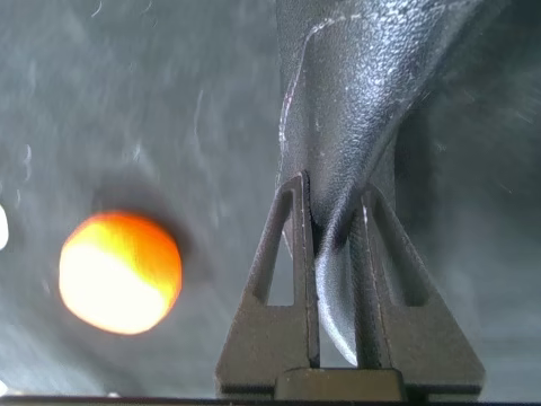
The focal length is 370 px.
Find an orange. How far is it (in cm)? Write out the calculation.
Pixel: (120, 263)
Edges: (64, 244), (175, 300)
Size in the image = √((175 - 64)² + (300 - 244)²) = 124 px
Actual size ≈ 7.7 cm
Distance = focal length × actual size / size in the image = 370 × 7.7 / 124 = 23.0 cm
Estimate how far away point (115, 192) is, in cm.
23.5
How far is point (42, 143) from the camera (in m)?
0.221
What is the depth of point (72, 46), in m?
0.173
